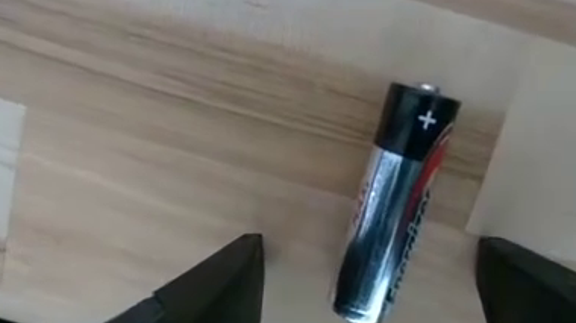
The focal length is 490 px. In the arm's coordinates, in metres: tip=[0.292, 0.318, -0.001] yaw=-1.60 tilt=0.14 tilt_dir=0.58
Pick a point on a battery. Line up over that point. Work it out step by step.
Battery: at (417, 117)
Spot straight below the gripper: (370, 256)
Gap right in the image ~ 0.008 m
Gap up in the image ~ 0.032 m
Image right, in the arm's axes = (cos(yaw), sin(yaw)) = (cos(-1.60), sin(-1.60)) = (-0.029, -1.000)
Image up, in the arm's axes = (-sin(yaw), cos(yaw)) = (1.000, -0.029)
Move = gap right * image right + gap up * image up = 0.008 * (-0.029, -1.000) + 0.032 * (1.000, -0.029) = (0.032, -0.009) m
Goal = tip + move = (0.292, 0.318) + (0.032, -0.009) = (0.324, 0.309) m
Distance to move = sqrt(0.032**2 + (-0.009)**2) = 0.033 m
Lined up to begin with (within 0.02 m)? 0.033 >= 0.02, so no
